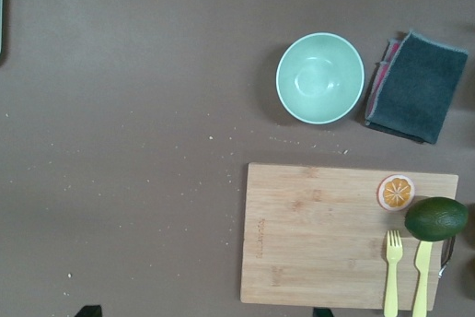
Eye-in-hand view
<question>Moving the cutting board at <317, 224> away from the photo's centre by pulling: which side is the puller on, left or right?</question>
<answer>right</answer>
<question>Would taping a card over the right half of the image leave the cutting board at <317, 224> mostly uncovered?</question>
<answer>no</answer>
